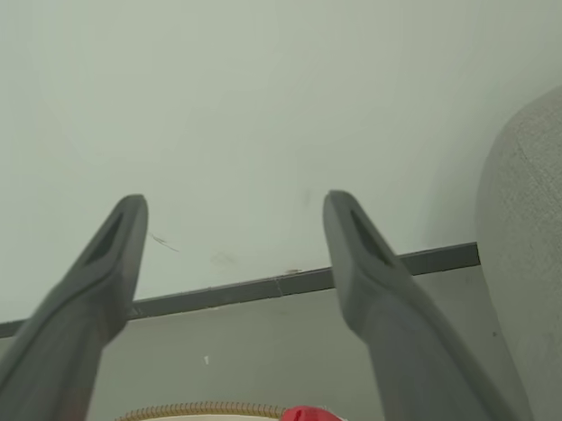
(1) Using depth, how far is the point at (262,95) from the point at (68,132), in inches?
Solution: 11.1 inches
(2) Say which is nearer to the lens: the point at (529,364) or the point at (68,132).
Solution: The point at (529,364)
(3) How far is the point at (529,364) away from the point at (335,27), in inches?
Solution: 14.1 inches
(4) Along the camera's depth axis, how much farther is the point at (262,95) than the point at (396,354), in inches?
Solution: 18.6 inches
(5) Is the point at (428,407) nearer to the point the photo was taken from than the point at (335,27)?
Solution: Yes
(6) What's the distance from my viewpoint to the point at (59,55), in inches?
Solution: 20.6 inches
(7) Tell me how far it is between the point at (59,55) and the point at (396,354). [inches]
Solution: 22.8 inches
